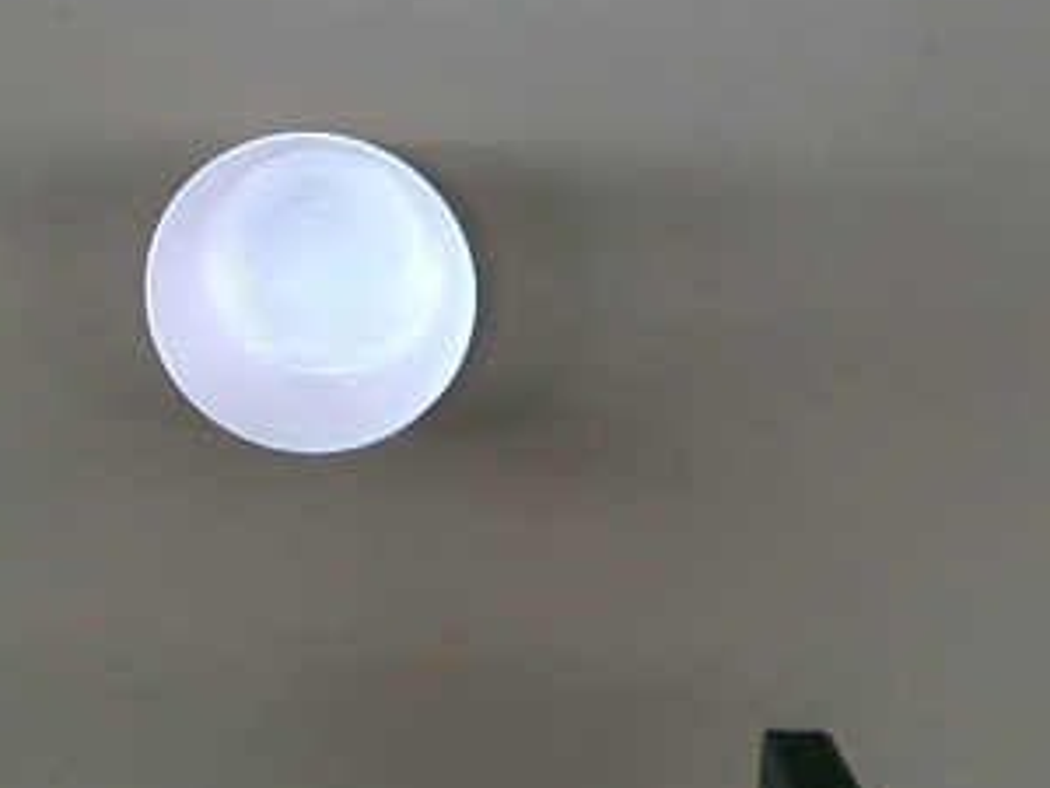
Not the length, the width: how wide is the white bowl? 12.2 cm.
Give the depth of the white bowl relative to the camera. 53.7 cm.
